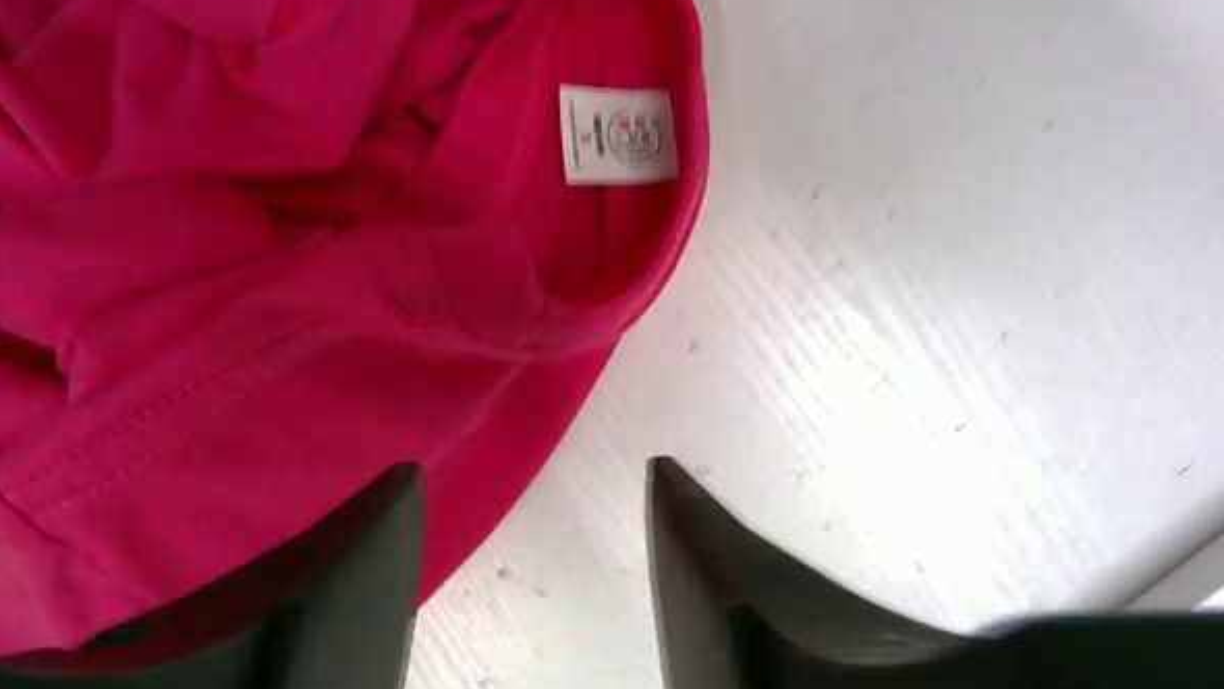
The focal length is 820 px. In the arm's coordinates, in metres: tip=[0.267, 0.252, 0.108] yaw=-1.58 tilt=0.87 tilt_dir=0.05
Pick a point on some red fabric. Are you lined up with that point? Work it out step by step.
Red fabric: at (243, 210)
Where the gripper would land if lowered straight down: (564, 440)
Gap right in the picture ≈ -0.071 m
Gap up in the picture ≈ 0.057 m
Picture right, in the arm's axes = (cos(yaw), sin(yaw)) = (cos(-1.58), sin(-1.58)) = (-0.009, -1.000)
Picture up, in the arm's axes = (-sin(yaw), cos(yaw)) = (1.000, -0.009)
Move = gap right · picture right + gap up · picture up = -0.071 · (-0.009, -1.000) + 0.057 · (1.000, -0.009) = (0.058, 0.070) m
Target = tip + move = (0.267, 0.252) + (0.058, 0.070) = (0.325, 0.322) m
Distance to move = √(0.058² + 0.070²) = 0.091 m
Lined up (within 0.02 m)? 0.091 ≥ 0.02, so no
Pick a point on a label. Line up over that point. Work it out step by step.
Label: at (617, 131)
Where the gripper would land if lowered straight down: (564, 440)
Gap right in the picture ≈ 0.016 m
Gap up in the picture ≈ 0.080 m
Picture right, in the arm's axes = (cos(yaw), sin(yaw)) = (cos(-1.58), sin(-1.58)) = (-0.009, -1.000)
Picture up, in the arm's axes = (-sin(yaw), cos(yaw)) = (1.000, -0.009)
Move = gap right · picture right + gap up · picture up = 0.016 · (-0.009, -1.000) + 0.080 · (1.000, -0.009) = (0.080, -0.017) m
Target = tip + move = (0.267, 0.252) + (0.080, -0.017) = (0.347, 0.235) m
Distance to move = √(0.080² + (-0.017)²) = 0.082 m
Already lined up (within 0.02 m)? 0.082 ≥ 0.02, so no
